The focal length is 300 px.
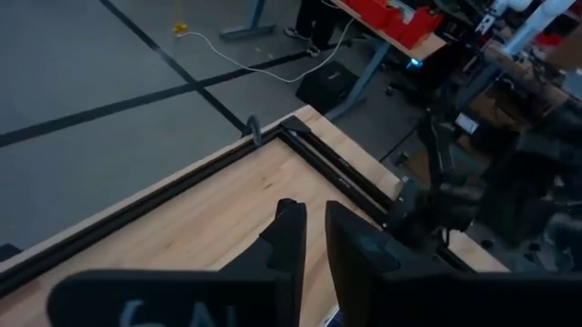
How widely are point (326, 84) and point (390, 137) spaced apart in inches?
26.98

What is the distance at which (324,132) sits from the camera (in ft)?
2.473

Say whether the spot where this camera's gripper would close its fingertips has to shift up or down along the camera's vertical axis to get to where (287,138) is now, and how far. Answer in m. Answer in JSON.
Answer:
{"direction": "up", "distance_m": 0.084}

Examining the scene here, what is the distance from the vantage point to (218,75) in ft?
7.088

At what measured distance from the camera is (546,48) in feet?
5.715

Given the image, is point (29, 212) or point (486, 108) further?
point (486, 108)

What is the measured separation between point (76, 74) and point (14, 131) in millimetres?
496

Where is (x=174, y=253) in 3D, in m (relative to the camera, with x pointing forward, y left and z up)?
(0.432, 0.175, -0.129)

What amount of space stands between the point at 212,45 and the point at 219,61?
0.635 ft

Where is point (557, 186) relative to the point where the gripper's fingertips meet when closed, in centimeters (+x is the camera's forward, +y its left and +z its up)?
(24.0, -30.7, -0.5)

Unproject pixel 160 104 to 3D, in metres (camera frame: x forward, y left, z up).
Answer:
(1.752, 0.794, 0.369)

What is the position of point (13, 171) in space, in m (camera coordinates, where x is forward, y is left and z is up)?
(1.211, 1.164, -0.019)

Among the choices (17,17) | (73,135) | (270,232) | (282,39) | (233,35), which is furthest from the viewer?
(282,39)

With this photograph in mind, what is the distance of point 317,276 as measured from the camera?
1.629ft

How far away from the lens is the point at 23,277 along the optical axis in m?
0.336

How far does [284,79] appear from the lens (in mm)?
2453

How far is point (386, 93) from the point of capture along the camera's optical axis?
2895 mm

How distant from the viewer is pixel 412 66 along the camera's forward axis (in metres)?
3.030

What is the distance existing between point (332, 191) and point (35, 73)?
71.67 inches

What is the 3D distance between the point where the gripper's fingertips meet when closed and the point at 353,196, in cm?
54.9

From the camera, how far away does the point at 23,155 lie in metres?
1.268

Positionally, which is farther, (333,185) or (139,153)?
(139,153)

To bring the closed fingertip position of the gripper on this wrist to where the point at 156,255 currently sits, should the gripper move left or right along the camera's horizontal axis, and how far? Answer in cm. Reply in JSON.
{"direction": "left", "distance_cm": 20.7}

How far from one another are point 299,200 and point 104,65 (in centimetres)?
180.8

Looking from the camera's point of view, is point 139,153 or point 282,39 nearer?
point 139,153

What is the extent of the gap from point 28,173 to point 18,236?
0.297 m

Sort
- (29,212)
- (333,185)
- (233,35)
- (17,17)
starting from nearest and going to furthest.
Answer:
(333,185) < (29,212) < (17,17) < (233,35)
